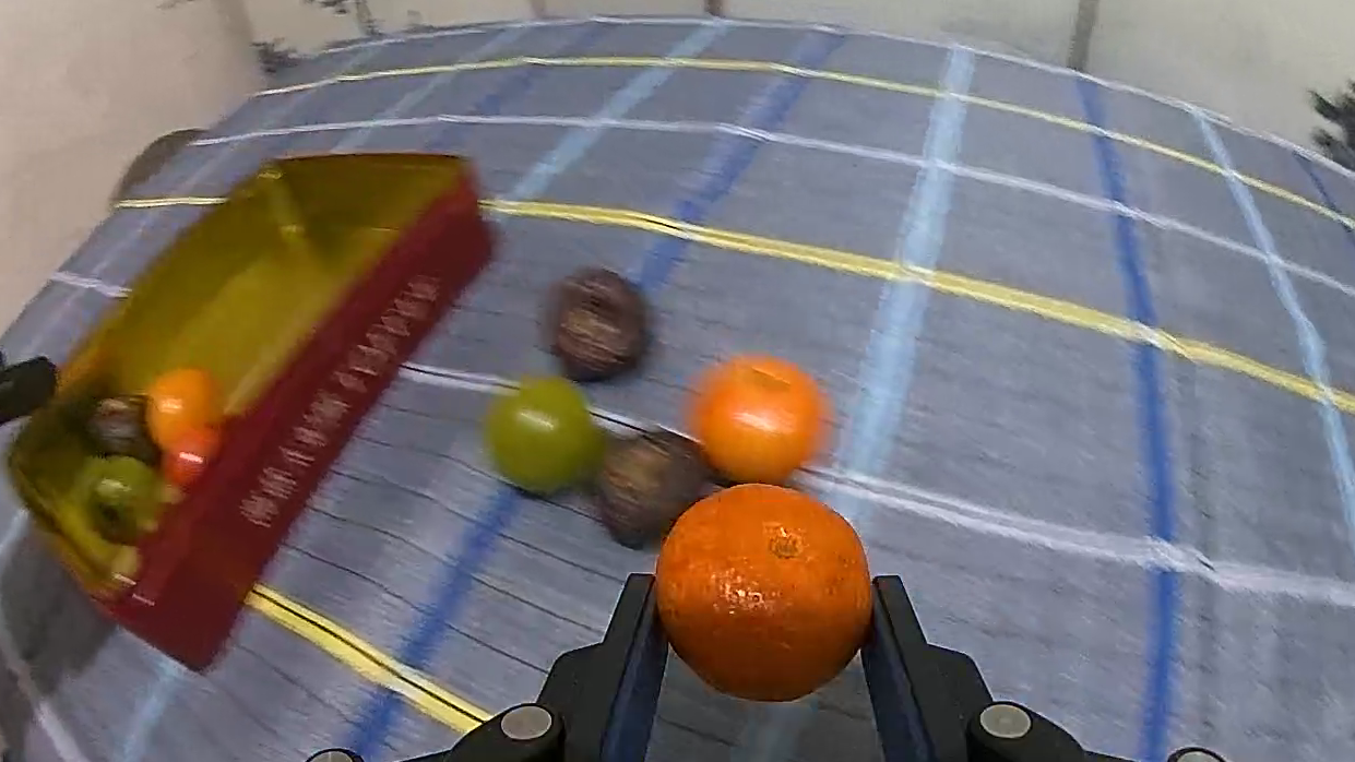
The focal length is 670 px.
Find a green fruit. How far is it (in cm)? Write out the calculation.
Position in the image: (539, 436)
Edges: (513, 389), (572, 488)
Size in the image = √((572 - 513)² + (488 - 389)²) = 115 px
Physical size ≈ 3.5 cm
Depth = focal length · physical size / size in the image = 670 · 3.5 / 115 = 20.4 cm
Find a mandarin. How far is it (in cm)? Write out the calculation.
Position in the image: (763, 591)
Edges: (656, 592), (871, 592)
Size in the image = 871 - 656 = 215 px
Physical size ≈ 3.5 cm
Depth = focal length · physical size / size in the image = 670 · 3.5 / 215 = 10.9 cm
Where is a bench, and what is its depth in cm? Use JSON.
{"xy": [1149, 381], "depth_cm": 23.4}
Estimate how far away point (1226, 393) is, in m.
0.230
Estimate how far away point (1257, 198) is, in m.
0.339
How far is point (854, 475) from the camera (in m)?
0.211
